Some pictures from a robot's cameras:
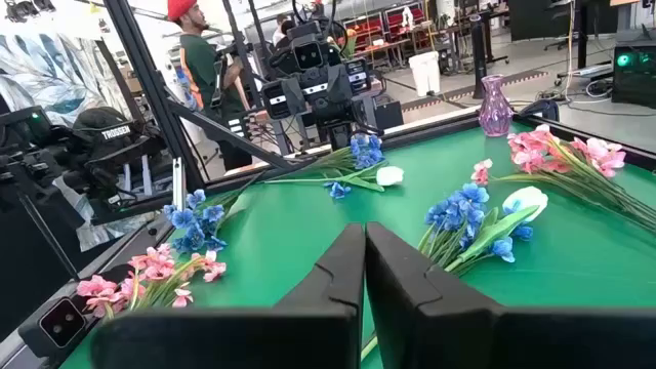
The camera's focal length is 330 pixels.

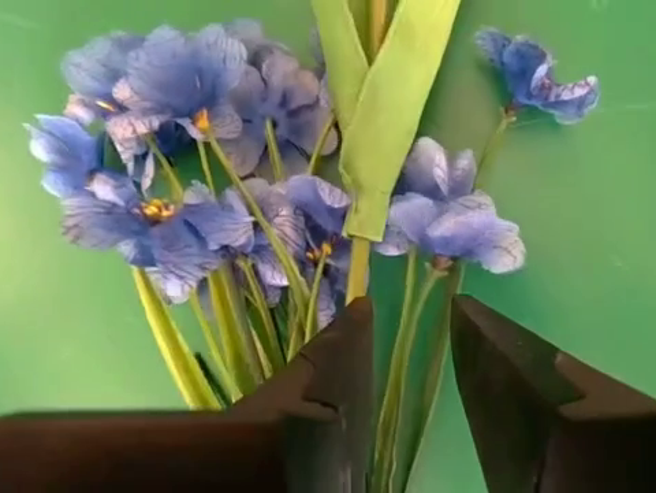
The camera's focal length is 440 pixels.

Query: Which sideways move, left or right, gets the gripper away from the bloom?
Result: Left
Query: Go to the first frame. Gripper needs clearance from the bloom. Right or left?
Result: Left
